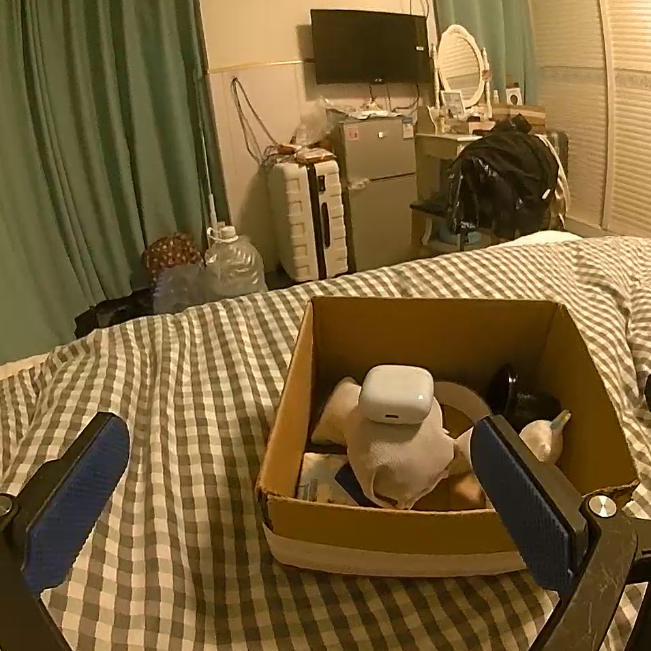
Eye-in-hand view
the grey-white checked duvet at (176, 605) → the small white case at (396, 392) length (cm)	19
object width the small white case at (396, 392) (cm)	5
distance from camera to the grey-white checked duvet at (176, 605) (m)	0.19
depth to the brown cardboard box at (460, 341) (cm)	34
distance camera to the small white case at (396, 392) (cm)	26
